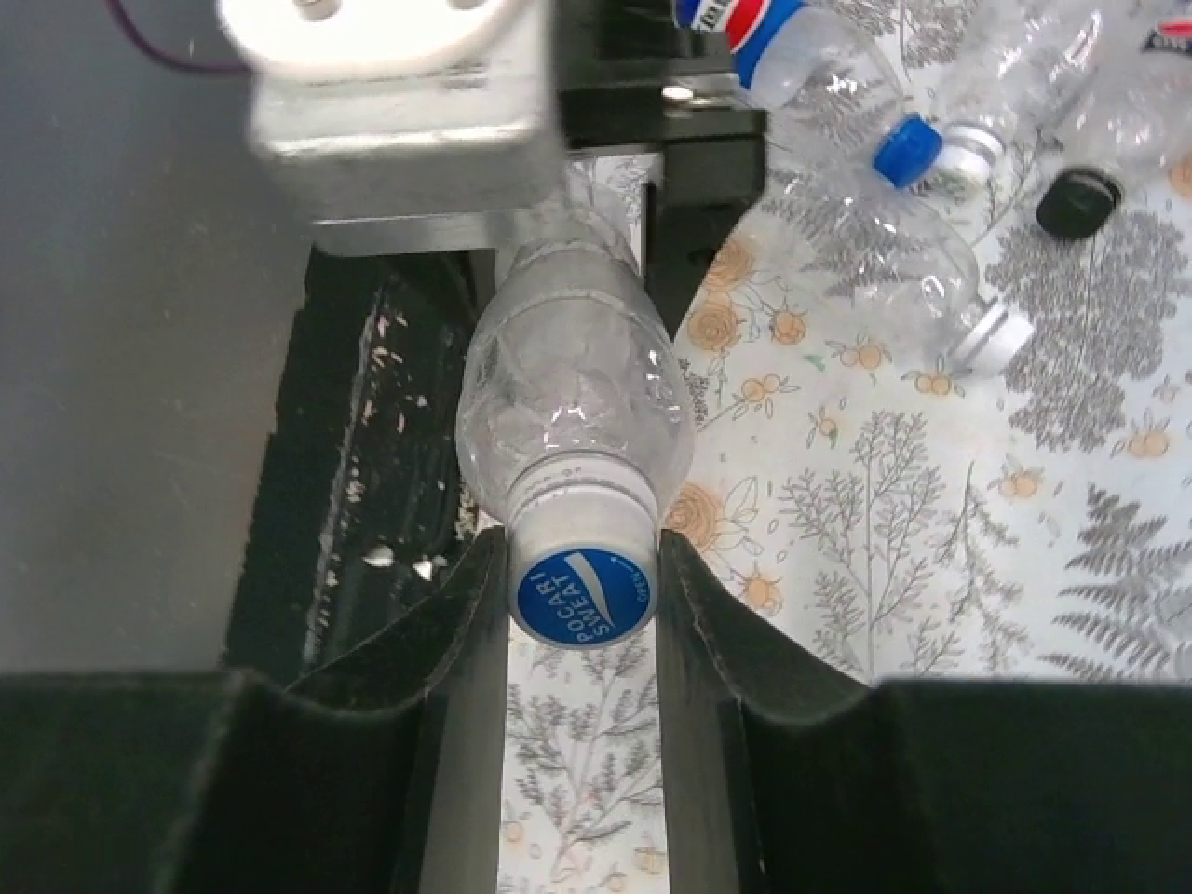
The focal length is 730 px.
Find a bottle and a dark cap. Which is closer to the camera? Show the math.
Bottle: at (578, 419), depth: about 15.3 cm
Dark cap: at (1083, 200), depth: about 33.3 cm
Depths: 15.3 < 33.3
Closer: bottle
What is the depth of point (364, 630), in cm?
40.0
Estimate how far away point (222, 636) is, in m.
0.414
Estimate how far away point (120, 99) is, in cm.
54.1
